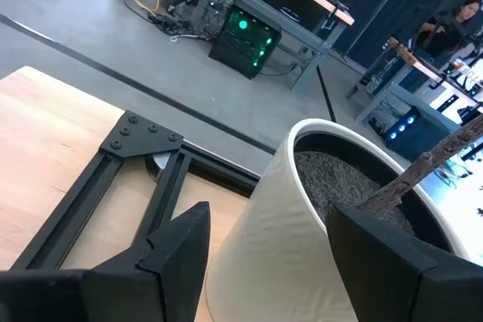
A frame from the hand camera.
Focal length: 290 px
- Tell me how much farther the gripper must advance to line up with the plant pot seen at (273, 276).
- ~2.1 cm
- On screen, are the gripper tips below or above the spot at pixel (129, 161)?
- below
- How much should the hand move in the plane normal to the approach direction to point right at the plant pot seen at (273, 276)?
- right: 0.6 cm; down: 4.8 cm
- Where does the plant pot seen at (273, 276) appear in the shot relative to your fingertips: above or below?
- below
